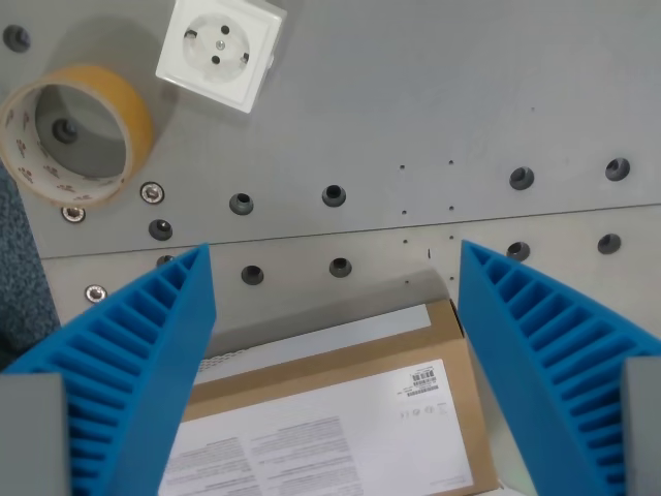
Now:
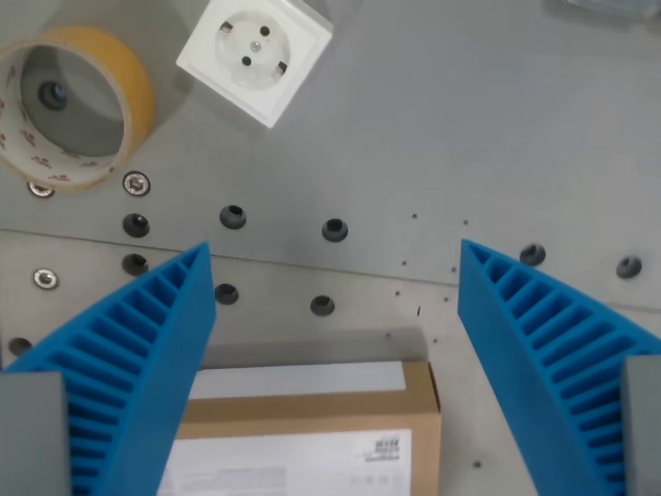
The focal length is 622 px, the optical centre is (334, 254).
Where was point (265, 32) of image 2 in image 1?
[226, 30]
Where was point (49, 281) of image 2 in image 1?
[99, 296]
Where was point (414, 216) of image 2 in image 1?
[402, 167]
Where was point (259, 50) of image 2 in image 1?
[224, 47]
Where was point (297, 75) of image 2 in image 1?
[260, 60]
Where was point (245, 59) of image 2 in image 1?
[214, 58]
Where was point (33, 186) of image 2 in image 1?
[66, 213]
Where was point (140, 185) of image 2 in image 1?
[156, 193]
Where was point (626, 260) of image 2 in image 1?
[614, 164]
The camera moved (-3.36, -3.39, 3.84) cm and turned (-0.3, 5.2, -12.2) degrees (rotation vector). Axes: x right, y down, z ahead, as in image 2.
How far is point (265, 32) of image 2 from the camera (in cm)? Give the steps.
In image 1: (226, 30)
Lens distortion: small
With the camera's turn undone = (226, 30) rotated by (0.3, -5.2, 12.2) degrees = (218, -2)
Parallax in x = 218 - 265 = -47 px
Pixels from centre = 218 - 334 = -116 px
Depth = (focal length * move right - pixels from centre * move ahead) / parallax = (622 * (-3.36) - (-116) * 3.84) / (-47) = (-2089.92 - (-445.44)) / (-47) = -1644.48 / (-47) = 35.0 cm
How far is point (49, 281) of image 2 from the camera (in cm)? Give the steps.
In image 1: (99, 296)
Lens distortion: small
With the camera's turn undone = (99, 296) rotated by (0.3, -5.2, 12.2) degrees = (29, 236)
Parallax in y = 236 - 281 = -45 px
Pixels from centre = 236 - 254 = -18 px
Depth = (focal length * move down - pixels from centre * move ahead) / parallax = (622 * (-3.39) - (-18) * 3.84) / (-45) = (-2108.58 - (-69.12)) / (-45) = -2039.46 / (-45) = 45.3 cm
